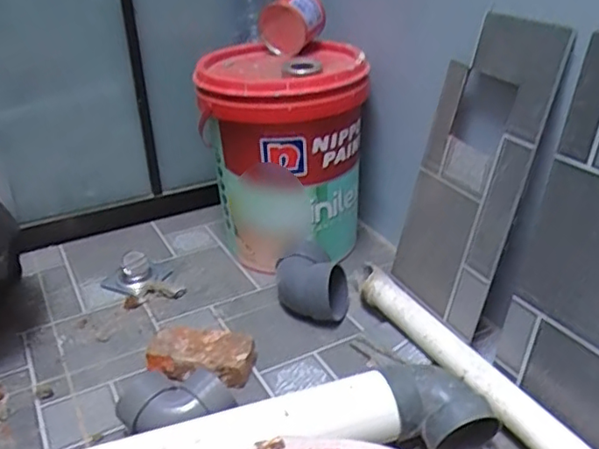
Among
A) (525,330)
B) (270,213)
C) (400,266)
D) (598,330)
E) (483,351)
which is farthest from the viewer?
(270,213)

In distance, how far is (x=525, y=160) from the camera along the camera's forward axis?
2.687ft

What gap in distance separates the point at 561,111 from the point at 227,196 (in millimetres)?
649

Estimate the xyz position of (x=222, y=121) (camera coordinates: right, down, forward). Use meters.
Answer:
(-0.135, -0.181, 1.070)

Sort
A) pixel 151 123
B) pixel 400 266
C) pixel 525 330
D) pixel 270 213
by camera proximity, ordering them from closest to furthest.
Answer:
pixel 525 330
pixel 400 266
pixel 270 213
pixel 151 123

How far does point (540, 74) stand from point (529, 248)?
22.9 cm

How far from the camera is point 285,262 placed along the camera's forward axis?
106.0 centimetres

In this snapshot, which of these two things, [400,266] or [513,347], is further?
[400,266]

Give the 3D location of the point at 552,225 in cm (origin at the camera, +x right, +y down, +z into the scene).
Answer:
(32.2, 0.2, 77.3)

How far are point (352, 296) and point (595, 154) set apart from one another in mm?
501

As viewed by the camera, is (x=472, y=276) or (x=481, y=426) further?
(x=472, y=276)

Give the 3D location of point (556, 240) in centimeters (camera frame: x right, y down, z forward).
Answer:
(32.6, 2.1, 76.9)

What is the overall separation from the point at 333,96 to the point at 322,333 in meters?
0.411

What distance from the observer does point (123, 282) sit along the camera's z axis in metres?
1.142

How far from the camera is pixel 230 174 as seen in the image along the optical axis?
1162 millimetres

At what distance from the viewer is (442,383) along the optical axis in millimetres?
752

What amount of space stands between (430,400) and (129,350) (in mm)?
491

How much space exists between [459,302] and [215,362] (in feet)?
1.237

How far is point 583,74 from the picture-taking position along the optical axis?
0.713m

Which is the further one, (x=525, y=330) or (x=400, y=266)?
(x=400, y=266)

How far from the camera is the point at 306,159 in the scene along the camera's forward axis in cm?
108.7

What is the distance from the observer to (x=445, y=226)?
947mm

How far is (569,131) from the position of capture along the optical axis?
0.731 meters
